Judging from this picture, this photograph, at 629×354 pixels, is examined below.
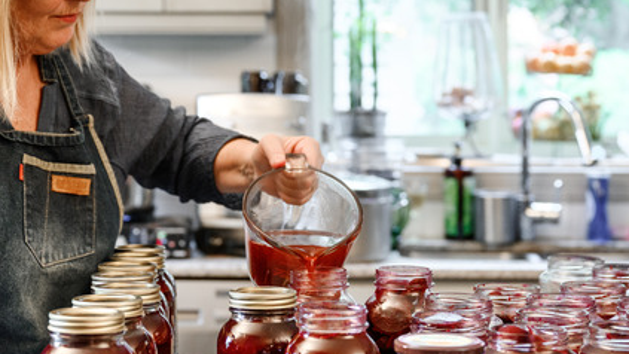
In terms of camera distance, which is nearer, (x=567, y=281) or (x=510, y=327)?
(x=510, y=327)

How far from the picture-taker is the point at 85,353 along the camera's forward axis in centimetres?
106

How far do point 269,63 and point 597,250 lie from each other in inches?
47.5

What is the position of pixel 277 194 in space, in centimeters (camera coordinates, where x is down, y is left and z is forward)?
(2, 5, 154)

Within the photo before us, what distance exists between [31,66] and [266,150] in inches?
15.2

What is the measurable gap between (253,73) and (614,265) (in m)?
1.73

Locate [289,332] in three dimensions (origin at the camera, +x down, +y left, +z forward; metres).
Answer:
(0.18, 0.03, 1.23)

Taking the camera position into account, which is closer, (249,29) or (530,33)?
(249,29)

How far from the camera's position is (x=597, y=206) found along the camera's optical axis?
343 cm

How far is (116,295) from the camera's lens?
1.18 m

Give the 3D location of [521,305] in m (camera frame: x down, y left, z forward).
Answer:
(0.16, -0.26, 1.35)

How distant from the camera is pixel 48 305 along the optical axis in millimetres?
1558

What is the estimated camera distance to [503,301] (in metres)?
1.37

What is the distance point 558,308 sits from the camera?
48.3 inches

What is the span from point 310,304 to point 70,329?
252 mm

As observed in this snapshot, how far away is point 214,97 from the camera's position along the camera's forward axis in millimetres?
3120

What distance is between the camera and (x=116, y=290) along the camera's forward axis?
1.29 meters

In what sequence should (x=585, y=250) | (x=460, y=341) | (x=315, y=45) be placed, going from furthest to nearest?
(x=315, y=45) → (x=585, y=250) → (x=460, y=341)

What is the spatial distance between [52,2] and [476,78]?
2402 millimetres

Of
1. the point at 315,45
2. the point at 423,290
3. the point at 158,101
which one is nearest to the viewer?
the point at 423,290

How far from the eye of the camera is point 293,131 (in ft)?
10.3

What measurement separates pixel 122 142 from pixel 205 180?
0.16m
